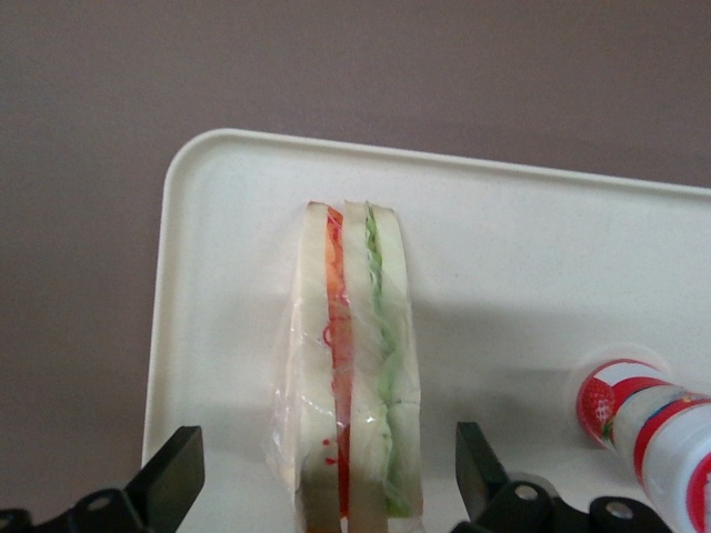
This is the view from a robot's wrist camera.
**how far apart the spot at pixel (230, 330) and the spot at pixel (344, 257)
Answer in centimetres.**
~9.3 centimetres

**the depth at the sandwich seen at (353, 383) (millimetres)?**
~149 millimetres

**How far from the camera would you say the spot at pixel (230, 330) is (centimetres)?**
~23.7 centimetres

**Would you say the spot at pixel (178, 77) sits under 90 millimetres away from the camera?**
nope

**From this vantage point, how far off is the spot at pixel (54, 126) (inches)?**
~9.2 inches

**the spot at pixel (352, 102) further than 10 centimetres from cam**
yep

